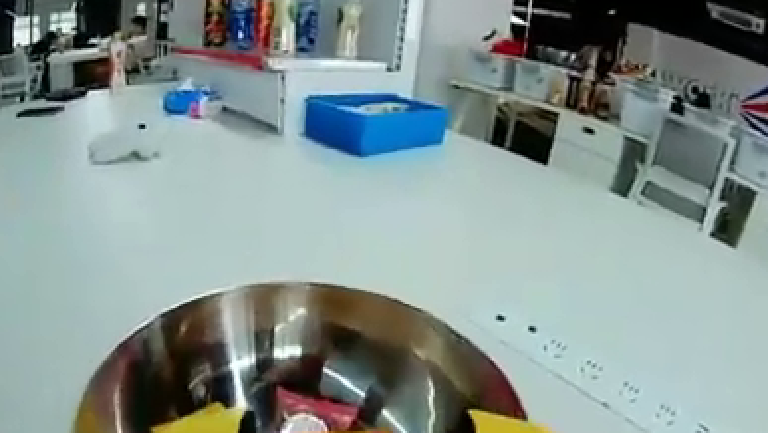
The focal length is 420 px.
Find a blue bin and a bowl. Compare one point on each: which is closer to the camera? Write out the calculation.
Blue bin: pixel (366, 134), depth ≈ 78.4 cm
Bowl: pixel (352, 346), depth ≈ 23.1 cm
Depths: 23.1 < 78.4
Closer to the camera: bowl
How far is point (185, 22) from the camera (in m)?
6.539
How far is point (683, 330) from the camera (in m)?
0.357
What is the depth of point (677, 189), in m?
1.587
